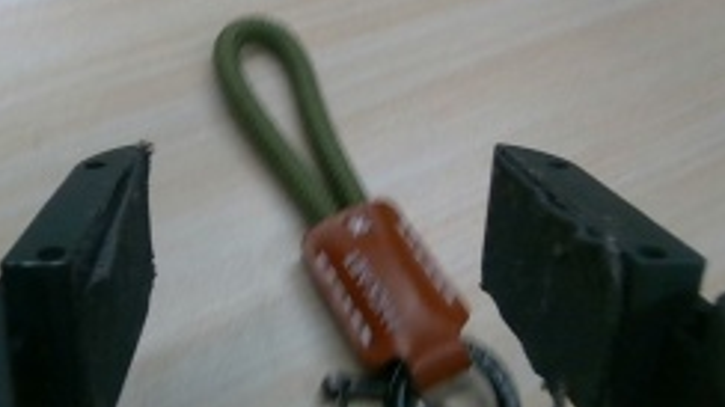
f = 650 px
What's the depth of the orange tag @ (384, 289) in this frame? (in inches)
5.0 in
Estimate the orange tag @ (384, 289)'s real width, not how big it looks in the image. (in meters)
0.023 m
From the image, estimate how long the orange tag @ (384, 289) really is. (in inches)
1.5 in
